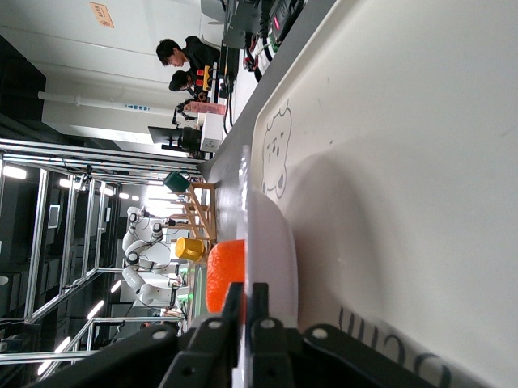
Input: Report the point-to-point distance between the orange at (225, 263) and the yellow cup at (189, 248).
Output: Roughly 78.5 centimetres in a straight line.
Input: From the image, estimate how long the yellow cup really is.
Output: Around 8.9 centimetres, longest side.
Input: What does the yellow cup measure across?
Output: Maybe 6.3 centimetres.
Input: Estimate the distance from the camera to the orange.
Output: Depth: 21.5 centimetres.
